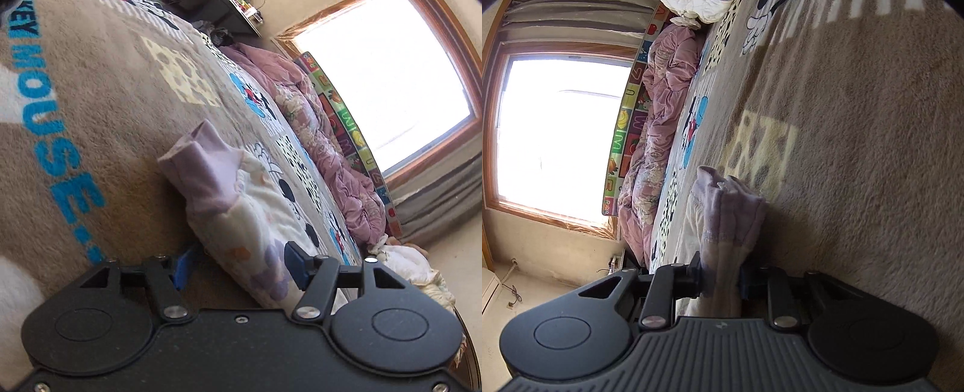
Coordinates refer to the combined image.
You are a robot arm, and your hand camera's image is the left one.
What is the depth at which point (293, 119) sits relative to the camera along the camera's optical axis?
124.6 centimetres

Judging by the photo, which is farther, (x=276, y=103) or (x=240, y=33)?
(x=240, y=33)

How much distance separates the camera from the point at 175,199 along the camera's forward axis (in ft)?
0.567

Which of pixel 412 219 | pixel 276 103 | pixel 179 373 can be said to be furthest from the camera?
pixel 412 219

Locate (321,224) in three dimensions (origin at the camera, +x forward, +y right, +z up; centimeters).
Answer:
(61.3, 22.9, -8.8)

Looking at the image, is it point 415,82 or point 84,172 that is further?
point 415,82

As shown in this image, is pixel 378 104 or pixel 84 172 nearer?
pixel 84 172

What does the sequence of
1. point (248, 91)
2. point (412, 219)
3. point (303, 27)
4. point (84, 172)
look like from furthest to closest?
point (412, 219) > point (303, 27) > point (248, 91) > point (84, 172)

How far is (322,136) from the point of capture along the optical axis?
52.57 inches

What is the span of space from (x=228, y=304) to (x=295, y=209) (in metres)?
0.323

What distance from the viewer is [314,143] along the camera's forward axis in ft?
4.214

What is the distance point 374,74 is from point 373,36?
1.167ft

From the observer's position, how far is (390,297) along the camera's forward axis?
0.058 metres

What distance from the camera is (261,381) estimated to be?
36mm

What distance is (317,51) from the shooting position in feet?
4.671

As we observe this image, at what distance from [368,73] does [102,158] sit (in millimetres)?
1864

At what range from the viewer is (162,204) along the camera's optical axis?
15.8cm

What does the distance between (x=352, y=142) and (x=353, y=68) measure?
1.939 feet

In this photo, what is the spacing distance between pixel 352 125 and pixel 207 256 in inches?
65.95

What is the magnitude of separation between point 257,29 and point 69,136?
188.0 centimetres

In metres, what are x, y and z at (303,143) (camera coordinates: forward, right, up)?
(1.279, 0.368, 0.295)

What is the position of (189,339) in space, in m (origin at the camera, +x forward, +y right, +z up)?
(0.049, -0.014, -0.038)

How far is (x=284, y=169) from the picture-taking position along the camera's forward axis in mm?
553
